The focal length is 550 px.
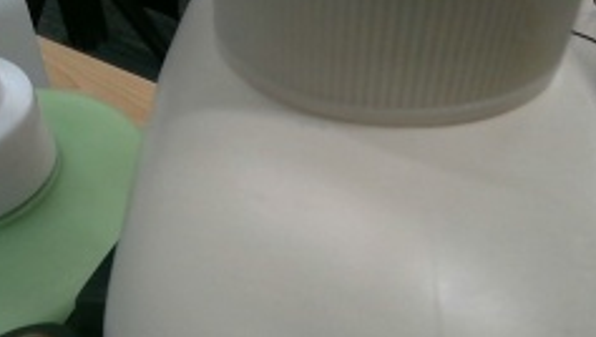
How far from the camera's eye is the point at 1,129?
10.3 centimetres

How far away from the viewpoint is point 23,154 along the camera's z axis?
4.28 inches

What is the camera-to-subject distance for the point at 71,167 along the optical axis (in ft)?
0.410

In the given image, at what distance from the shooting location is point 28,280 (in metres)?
0.107

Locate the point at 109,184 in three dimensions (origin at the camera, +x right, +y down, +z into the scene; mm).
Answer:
(-43, 4, 124)

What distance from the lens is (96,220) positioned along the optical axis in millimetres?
118

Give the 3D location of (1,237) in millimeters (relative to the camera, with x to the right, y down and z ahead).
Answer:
(-61, 14, 110)

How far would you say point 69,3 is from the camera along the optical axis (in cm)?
143.4

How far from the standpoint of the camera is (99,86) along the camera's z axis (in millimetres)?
446

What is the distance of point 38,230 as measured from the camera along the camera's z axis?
0.369 ft

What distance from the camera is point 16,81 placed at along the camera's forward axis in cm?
11.0

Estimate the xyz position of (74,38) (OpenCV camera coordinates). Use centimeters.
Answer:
(-61.2, -35.2, 151.4)
